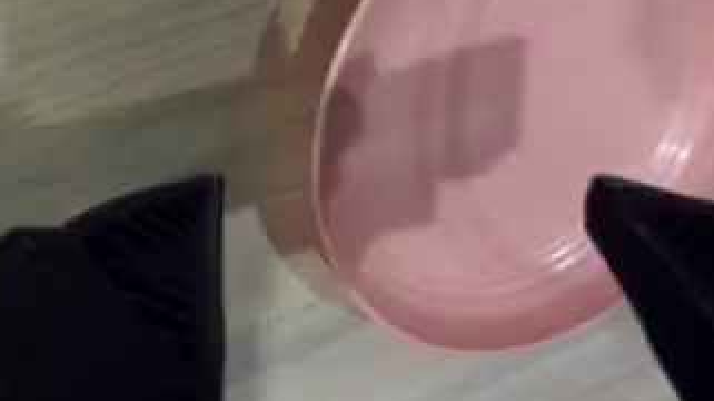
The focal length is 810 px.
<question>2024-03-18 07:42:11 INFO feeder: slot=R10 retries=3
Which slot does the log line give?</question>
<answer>The log line gives slot R10.</answer>
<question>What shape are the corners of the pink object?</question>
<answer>Rounded</answer>
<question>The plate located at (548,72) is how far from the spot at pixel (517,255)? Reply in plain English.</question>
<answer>Estimated: 71 mm.</answer>
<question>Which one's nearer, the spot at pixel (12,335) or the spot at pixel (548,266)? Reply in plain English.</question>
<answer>Should be the spot at pixel (12,335).</answer>
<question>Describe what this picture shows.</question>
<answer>A shiny pink dish with a raised rim sits on a pale, wood-grained surface between two black gripper fingers, with shadows falling across it.</answer>
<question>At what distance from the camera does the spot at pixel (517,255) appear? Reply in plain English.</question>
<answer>The camera is 321 mm from the spot at pixel (517,255).</answer>
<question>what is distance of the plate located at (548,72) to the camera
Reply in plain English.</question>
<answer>Roughly 294 mm from the viewpoint.</answer>
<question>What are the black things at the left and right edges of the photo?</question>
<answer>Gripper fingers</answer>
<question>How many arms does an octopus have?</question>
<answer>An octopus has eight arms.</answer>
